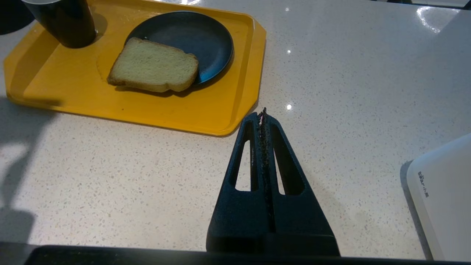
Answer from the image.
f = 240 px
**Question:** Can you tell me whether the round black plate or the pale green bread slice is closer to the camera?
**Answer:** pale green bread slice

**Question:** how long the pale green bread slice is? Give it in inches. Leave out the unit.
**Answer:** 5.5

